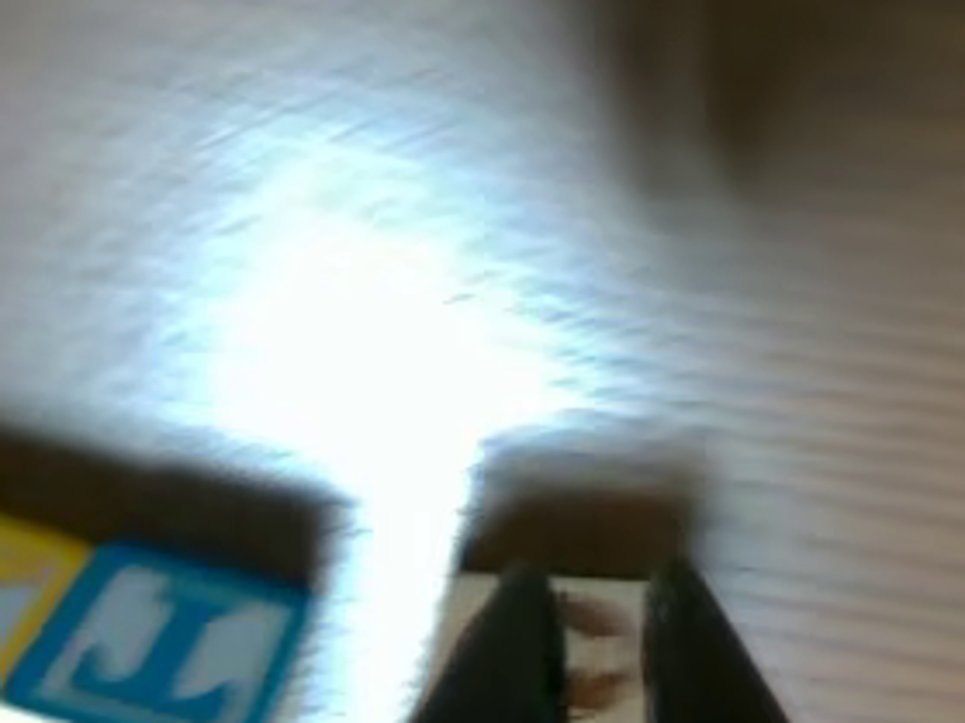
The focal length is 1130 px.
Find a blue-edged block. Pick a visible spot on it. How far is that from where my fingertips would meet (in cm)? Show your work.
Where the fingertips would meet: at (582, 656), depth ≈ 9.5 cm
Blue-edged block: at (160, 659), depth ≈ 13.1 cm
Forward = object depth - fingertip depth = 13.1 - 9.5 = 3.6 cm
Right of the fingertips ≈ -4.9 cm
Down from the fingertips ≈ 1.4 cm
Distance = √(forward² + right² + down²) = √(3.6² + (-4.9)² + 1.4²) = 6.2 cm
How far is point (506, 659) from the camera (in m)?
0.079
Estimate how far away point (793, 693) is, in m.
0.149
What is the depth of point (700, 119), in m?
0.121
